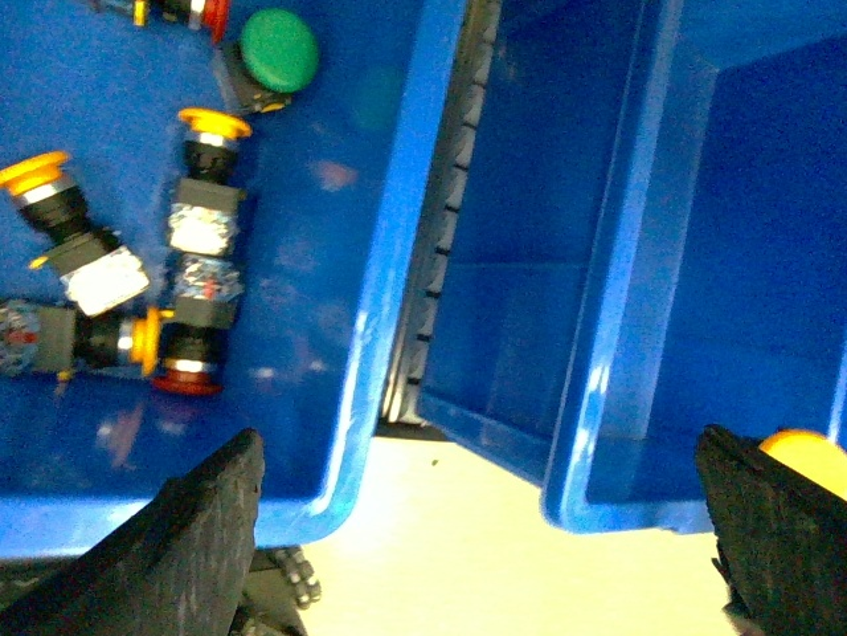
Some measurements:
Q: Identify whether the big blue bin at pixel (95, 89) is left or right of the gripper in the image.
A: left
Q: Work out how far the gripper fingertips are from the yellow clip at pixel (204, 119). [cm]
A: about 24.4 cm
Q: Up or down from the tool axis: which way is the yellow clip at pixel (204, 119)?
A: up
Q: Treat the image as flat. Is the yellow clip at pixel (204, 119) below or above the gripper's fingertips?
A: above
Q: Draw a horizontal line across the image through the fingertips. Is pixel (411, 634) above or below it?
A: below
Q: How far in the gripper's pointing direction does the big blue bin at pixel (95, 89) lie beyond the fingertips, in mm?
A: about 220 mm
